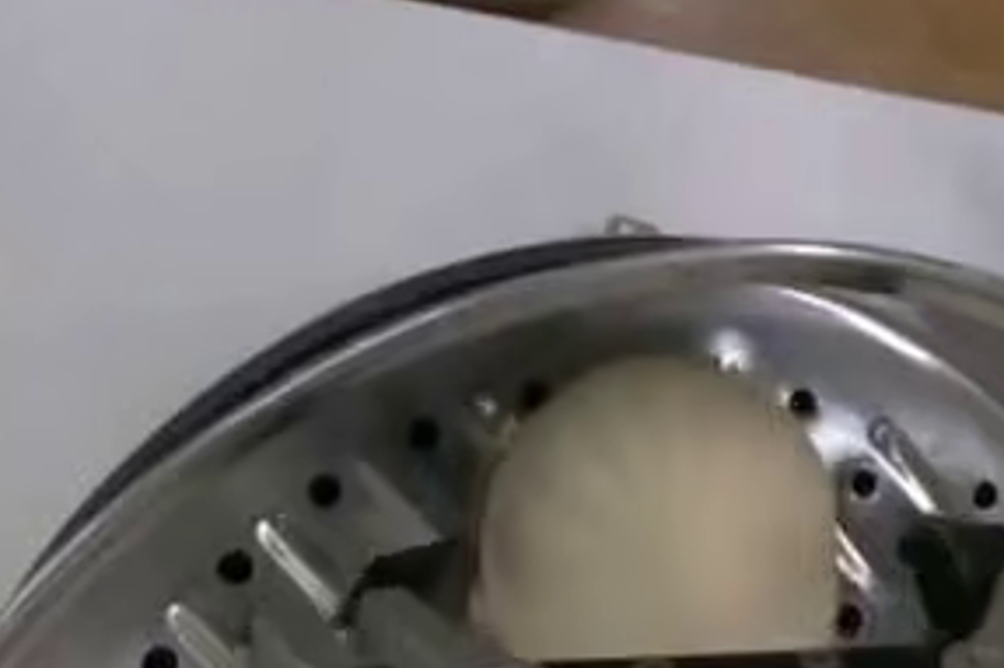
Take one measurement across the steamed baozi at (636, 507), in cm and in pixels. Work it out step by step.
True span: about 6.9 cm
Opposite edges: (484, 513), (837, 500)
Span in the image = sqrt((837 - 484)^2 + (513 - 500)^2) = 353 px
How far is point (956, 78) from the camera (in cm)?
123.9
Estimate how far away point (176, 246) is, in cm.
35.8
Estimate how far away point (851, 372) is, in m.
0.261
